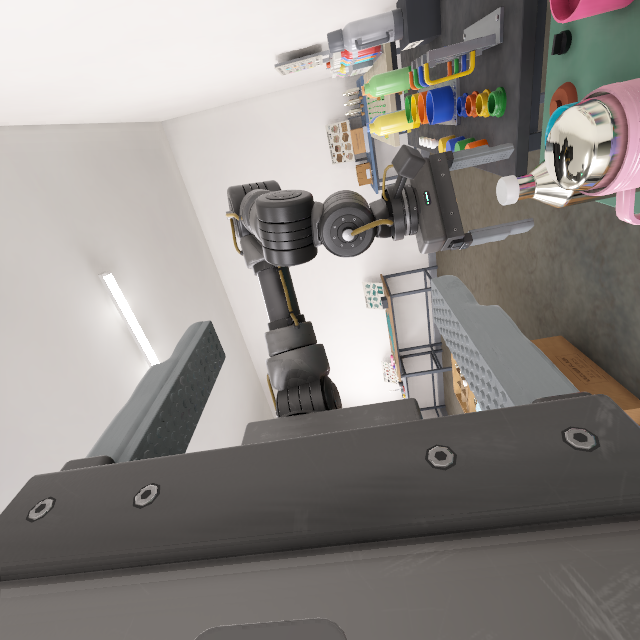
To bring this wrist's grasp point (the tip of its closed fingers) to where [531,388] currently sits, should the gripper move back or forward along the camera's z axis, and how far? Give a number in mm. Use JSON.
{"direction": "back", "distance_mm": 72}

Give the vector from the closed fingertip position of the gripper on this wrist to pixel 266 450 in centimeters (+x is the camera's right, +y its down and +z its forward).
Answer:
(-1.1, 2.4, -8.7)

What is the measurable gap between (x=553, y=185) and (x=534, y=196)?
0.023 metres

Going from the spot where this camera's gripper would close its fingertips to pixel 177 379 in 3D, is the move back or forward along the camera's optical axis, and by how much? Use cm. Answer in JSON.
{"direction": "back", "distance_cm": 3.4}

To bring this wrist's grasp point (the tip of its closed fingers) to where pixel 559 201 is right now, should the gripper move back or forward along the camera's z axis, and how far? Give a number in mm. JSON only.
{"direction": "forward", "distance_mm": 279}

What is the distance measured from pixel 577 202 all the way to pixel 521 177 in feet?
0.241

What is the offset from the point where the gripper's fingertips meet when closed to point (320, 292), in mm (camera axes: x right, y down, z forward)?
(6, -398, 5013)

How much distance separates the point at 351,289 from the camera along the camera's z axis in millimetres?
5135

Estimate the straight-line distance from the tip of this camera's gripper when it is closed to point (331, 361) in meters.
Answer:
5.662

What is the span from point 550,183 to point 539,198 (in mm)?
22

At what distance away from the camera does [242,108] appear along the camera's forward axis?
4.041 metres

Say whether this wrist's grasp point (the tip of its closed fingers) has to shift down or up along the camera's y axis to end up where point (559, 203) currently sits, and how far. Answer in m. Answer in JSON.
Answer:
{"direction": "up", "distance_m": 0.142}

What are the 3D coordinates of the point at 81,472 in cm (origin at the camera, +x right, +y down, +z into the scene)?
(-4.7, 3.0, 7.1)

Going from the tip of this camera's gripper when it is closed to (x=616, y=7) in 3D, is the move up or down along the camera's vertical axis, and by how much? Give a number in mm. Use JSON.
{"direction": "up", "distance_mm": 409}

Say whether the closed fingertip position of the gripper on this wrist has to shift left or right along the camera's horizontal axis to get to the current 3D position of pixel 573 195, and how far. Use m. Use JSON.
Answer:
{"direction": "right", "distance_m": 0.297}

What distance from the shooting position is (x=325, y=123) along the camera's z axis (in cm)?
410.4

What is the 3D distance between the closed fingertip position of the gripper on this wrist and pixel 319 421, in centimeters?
40.6

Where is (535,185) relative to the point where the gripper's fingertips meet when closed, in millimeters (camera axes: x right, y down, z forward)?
(259, -162, 277)

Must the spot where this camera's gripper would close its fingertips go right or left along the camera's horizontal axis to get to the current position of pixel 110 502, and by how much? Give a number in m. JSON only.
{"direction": "left", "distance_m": 0.038}

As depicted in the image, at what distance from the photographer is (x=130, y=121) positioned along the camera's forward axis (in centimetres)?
341.5
